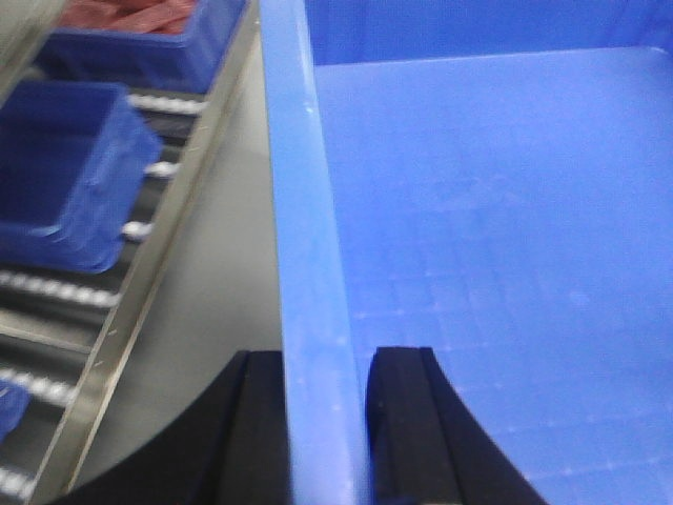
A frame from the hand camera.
Is the spot at pixel (370, 429) more remote from the camera than the spot at pixel (565, 342)? Yes or no? No.
Determine whether the spot at pixel (268, 441) or the empty bin floor at (494, 210) is closer to the camera. The spot at pixel (268, 441).
For this image, determine the depth of the spot at pixel (484, 124). Round it. 33 cm.
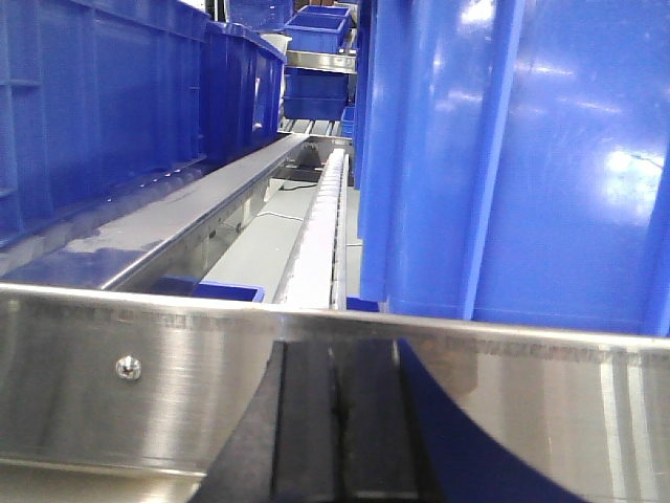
Is the screw at (129, 365) more remote from the camera than the spot at pixel (274, 373)? Yes or no? Yes.
Determine whether the spot at pixel (657, 369) or the spot at pixel (274, 352) is closer to the camera. The spot at pixel (274, 352).
For this image, determine the depth of the spot at pixel (528, 240). Round it. 20 cm.
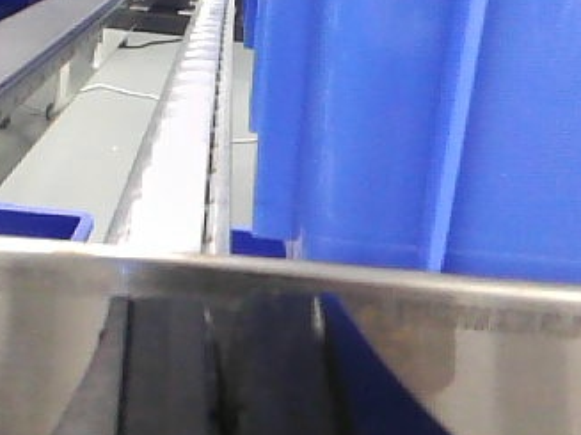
Is the spot at pixel (77, 25) more remote from the camera than the spot at pixel (526, 242)? Yes or no? Yes.
Determine whether the spot at pixel (528, 157) or the spot at pixel (270, 389) is closer to the camera. The spot at pixel (270, 389).
For this image, determine the depth of the spot at pixel (457, 126). Round it. 19 cm.
